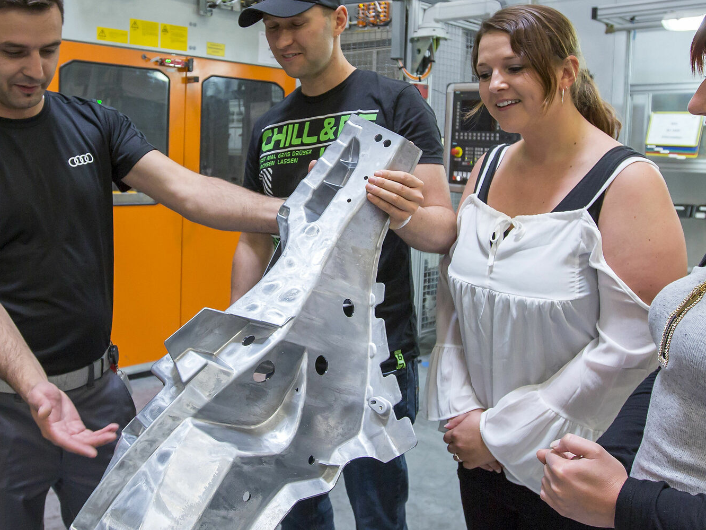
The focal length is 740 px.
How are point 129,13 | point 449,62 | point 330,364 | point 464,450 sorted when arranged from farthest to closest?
point 449,62 → point 129,13 → point 464,450 → point 330,364

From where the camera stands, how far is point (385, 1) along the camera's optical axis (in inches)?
162

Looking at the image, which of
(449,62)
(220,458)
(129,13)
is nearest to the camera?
(220,458)

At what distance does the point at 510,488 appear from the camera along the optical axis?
130cm

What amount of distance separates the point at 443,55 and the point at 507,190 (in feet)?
10.9

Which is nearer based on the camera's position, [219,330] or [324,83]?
[219,330]

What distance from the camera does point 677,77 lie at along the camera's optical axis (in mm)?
4757

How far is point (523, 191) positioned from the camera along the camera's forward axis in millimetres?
1370

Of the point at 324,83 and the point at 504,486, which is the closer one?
the point at 504,486

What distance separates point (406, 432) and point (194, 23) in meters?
3.39

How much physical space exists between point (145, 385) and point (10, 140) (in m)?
2.79

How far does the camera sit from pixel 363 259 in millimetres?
1147

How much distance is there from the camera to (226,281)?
14.0ft

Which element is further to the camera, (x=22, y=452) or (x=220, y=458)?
(x=22, y=452)

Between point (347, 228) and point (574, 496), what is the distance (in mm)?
480

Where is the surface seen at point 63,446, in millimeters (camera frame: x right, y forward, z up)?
(-450, 1111, -281)

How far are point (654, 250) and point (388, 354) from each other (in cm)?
45

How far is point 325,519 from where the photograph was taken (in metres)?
1.81

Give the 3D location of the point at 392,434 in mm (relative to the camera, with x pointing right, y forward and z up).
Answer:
(50, 1042, -233)

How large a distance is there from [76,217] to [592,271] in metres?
0.98

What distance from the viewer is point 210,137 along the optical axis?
13.8ft

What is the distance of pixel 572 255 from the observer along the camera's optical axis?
3.95 ft

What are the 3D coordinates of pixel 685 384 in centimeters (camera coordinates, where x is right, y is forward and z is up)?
(37, 90, -14)
